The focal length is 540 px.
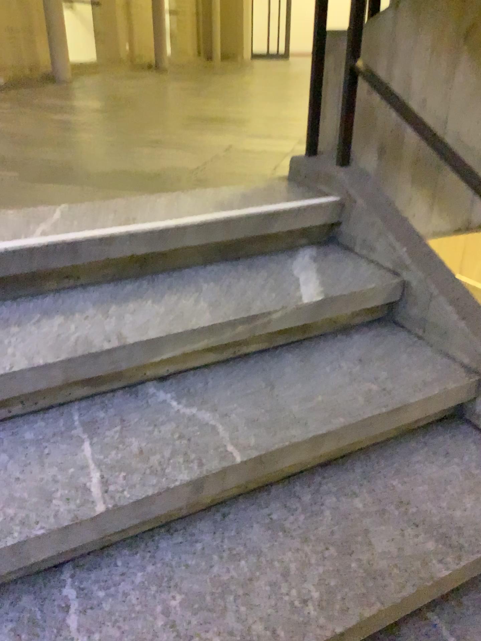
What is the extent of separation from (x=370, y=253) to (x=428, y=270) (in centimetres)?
23

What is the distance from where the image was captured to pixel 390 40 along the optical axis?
5.74 feet

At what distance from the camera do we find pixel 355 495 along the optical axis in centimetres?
124

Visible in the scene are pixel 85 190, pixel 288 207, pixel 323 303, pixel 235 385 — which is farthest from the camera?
pixel 85 190

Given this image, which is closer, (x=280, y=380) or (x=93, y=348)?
(x=93, y=348)

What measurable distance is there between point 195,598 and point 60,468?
369 millimetres

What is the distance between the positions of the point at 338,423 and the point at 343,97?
1.32 m

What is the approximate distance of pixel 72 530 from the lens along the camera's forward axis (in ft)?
3.27

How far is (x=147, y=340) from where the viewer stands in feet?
4.23

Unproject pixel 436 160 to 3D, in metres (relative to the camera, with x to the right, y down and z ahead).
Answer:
(0.62, -0.48, 1.68)

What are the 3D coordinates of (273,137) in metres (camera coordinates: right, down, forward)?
(0.18, -0.93, 2.83)

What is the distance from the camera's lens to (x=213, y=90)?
15.4 feet

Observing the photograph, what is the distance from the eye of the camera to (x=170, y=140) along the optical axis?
2.77m

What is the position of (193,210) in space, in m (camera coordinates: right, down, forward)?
(-0.14, -0.32, 1.66)

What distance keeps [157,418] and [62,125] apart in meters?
2.52

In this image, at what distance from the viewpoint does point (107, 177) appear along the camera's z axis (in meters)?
2.03

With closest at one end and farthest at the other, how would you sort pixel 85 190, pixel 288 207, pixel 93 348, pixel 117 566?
1. pixel 117 566
2. pixel 93 348
3. pixel 288 207
4. pixel 85 190

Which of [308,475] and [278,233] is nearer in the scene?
[308,475]

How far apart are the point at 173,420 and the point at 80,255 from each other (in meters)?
0.54

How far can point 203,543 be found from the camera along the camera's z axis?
3.67 ft

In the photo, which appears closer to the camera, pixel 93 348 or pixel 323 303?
pixel 93 348

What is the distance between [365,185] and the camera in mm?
1786

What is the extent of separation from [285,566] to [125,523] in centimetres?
33
